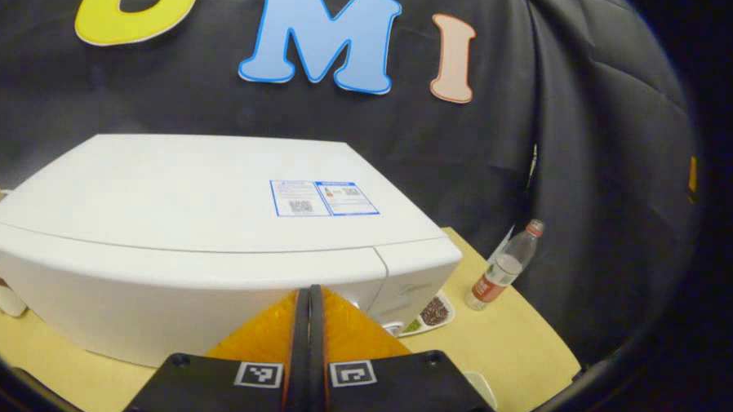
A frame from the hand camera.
Input: Between the surface at (384,141) and the surface at (219,44), how far is it, in inches?
Output: 18.5
Input: Can you tell how much farther the camera is from the surface at (384,141) than from the surface at (280,71), in inches?
Output: 7.7
Input: Can you tell me which is farther away, the surface at (89,129) or the surface at (224,177)?
Output: surface at (89,129)
Input: Between the surface at (461,79) and the surface at (219,44), what's closest to the camera?
Output: surface at (219,44)
Input: If I'm looking through this camera, how far away is the surface at (390,86), in inches?
Output: 22.6
Input: The surface at (224,177) from the surface at (461,79), distance, in inches?
Output: 28.0
Input: How far is the surface at (280,71) located from the surface at (390,86), in inches?
Output: 10.6
